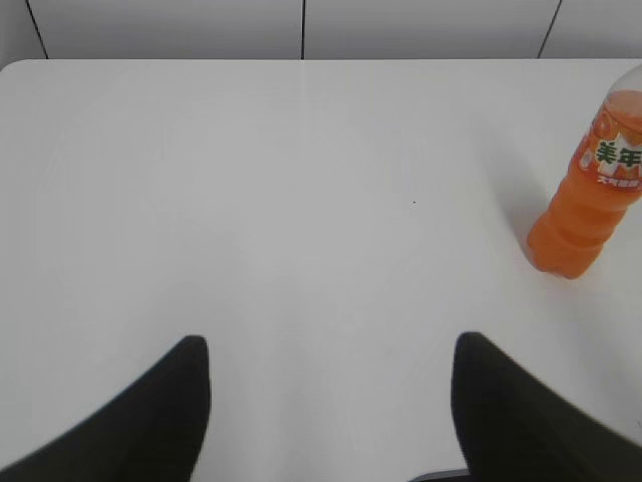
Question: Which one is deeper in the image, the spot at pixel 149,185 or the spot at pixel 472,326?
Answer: spot at pixel 149,185

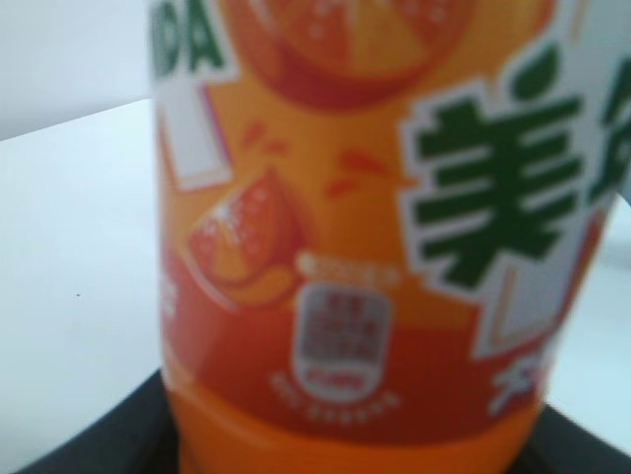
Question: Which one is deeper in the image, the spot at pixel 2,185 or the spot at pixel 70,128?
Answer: spot at pixel 70,128

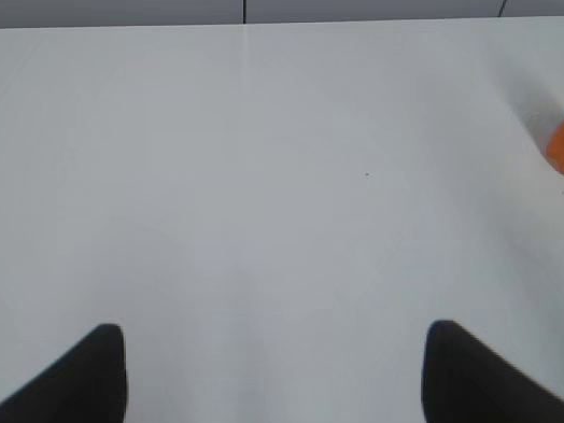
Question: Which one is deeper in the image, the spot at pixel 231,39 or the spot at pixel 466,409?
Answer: spot at pixel 231,39

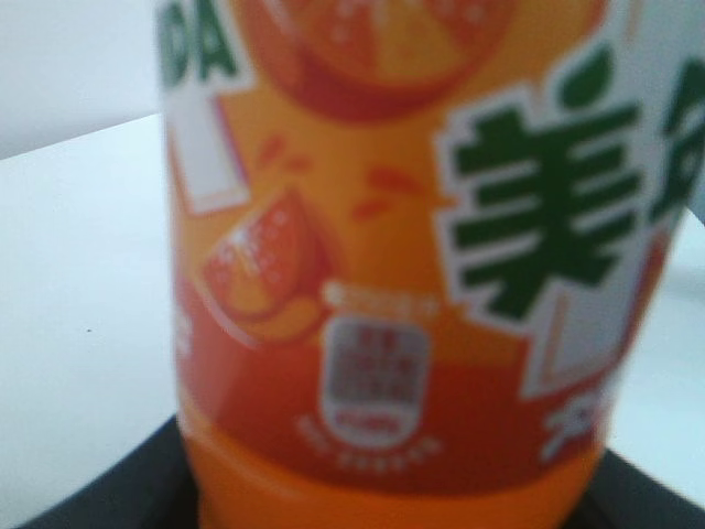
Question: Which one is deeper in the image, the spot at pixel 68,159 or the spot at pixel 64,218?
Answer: spot at pixel 68,159

